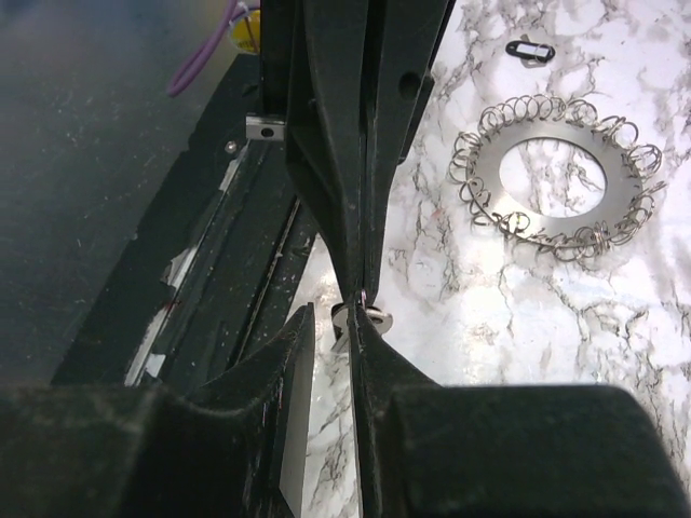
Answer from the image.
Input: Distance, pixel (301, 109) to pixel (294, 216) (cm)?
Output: 19.2
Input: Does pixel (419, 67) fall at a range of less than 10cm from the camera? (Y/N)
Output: N
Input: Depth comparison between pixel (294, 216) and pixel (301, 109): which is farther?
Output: pixel (294, 216)
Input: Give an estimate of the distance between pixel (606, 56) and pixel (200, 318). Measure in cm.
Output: 45.8
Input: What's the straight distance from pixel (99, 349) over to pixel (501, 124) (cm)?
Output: 38.0
